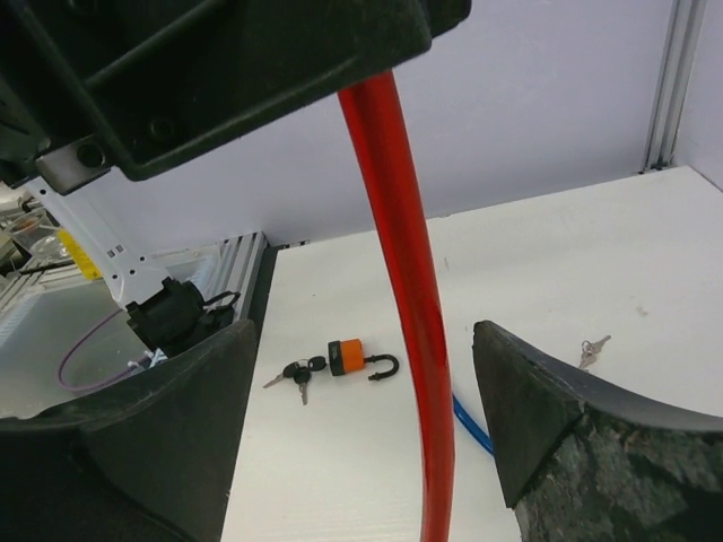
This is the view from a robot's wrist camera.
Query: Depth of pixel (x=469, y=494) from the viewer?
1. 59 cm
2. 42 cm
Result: 2
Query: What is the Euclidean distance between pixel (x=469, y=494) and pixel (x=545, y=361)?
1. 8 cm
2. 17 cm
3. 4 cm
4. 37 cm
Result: 4
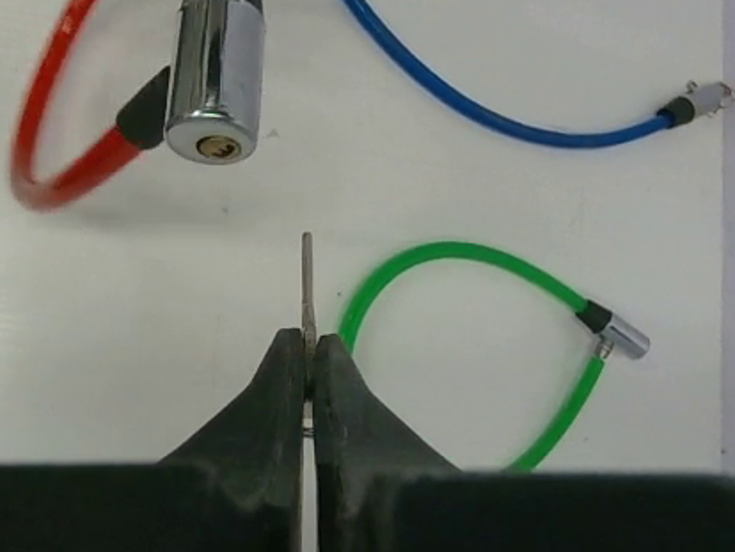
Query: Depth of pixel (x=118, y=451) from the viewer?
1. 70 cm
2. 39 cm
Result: 2
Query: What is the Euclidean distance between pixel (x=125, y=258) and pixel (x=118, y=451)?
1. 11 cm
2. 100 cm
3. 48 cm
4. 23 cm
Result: 1
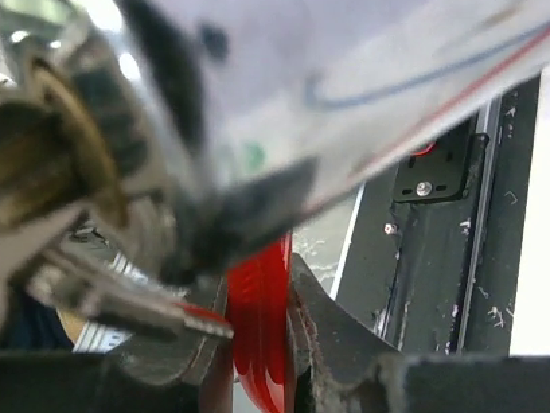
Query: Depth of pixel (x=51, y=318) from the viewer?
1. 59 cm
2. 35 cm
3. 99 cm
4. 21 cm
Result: 3
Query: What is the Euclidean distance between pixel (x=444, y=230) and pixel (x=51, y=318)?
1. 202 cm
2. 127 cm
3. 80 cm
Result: 3
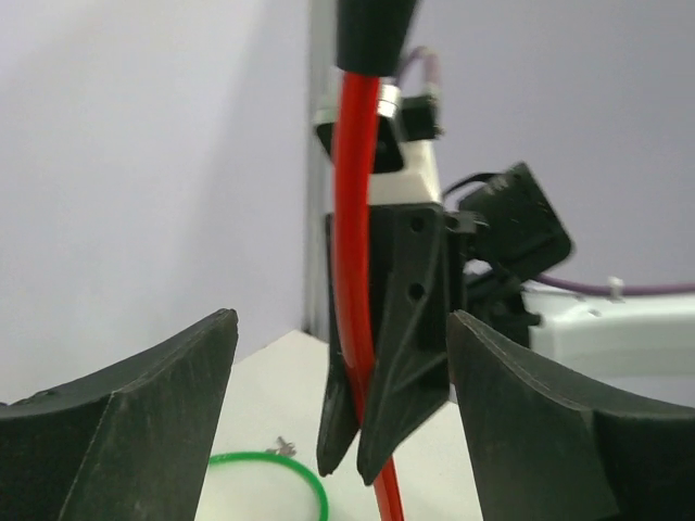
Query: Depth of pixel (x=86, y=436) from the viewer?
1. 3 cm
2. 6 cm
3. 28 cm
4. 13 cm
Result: 2
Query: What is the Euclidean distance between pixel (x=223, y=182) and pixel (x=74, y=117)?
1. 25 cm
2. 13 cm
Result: 1
